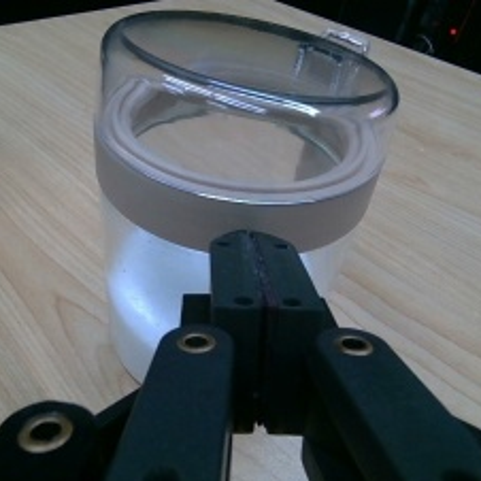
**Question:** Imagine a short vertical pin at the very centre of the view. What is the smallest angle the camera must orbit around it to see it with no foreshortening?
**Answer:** about 40 degrees

